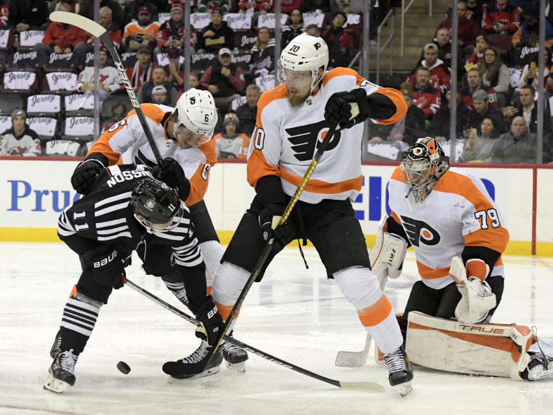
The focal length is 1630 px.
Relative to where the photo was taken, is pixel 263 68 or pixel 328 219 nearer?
pixel 328 219

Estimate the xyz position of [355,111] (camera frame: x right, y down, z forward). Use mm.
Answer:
(265, -321, 5457)

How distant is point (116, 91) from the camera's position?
1540cm

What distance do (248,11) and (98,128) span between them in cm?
200

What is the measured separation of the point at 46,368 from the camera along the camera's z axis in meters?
6.29

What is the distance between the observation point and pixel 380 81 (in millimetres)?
15490

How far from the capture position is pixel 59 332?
18.6ft

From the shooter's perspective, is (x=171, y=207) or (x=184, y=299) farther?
(x=184, y=299)

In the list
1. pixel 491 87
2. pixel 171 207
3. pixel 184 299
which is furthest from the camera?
pixel 491 87

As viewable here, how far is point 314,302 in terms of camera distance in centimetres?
947

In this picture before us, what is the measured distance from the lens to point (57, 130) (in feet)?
50.7

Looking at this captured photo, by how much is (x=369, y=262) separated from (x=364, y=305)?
8.5 inches

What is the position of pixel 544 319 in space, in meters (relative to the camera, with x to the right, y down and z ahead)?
(1.41, 0.59, 8.58)

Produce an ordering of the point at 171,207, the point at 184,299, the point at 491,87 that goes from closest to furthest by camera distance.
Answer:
the point at 171,207
the point at 184,299
the point at 491,87

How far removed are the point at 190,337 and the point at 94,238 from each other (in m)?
1.97

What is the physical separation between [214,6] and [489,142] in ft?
11.5

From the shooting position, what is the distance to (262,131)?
19.1 feet

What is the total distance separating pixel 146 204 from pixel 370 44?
10.1m

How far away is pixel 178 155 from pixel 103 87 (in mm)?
8962

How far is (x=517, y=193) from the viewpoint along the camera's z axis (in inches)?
558

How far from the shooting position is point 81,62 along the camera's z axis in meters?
15.9

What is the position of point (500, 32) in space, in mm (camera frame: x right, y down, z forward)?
(2092, -1634, 15207)
